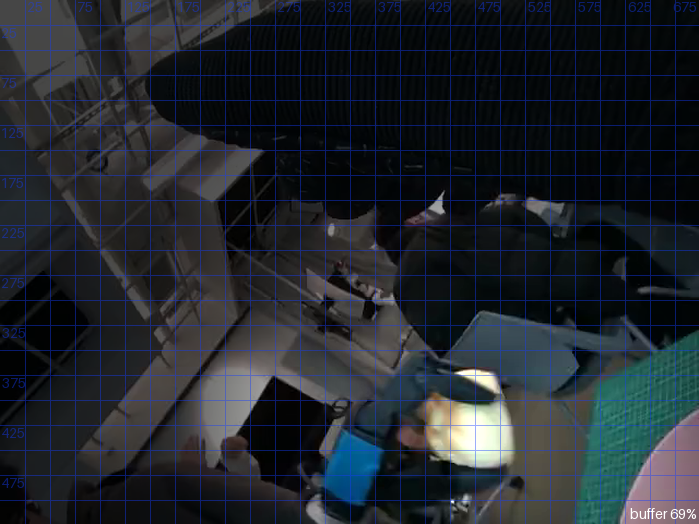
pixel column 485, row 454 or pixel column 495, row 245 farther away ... pixel column 495, row 245
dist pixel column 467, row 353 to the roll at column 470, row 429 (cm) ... 70.4
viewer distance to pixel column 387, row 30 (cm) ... 7.7
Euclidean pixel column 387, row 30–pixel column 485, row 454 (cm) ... 28.8
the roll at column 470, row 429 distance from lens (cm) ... 29.7
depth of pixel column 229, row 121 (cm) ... 9.0
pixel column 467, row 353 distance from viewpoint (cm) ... 97.1
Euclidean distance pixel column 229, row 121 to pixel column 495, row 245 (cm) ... 92.2
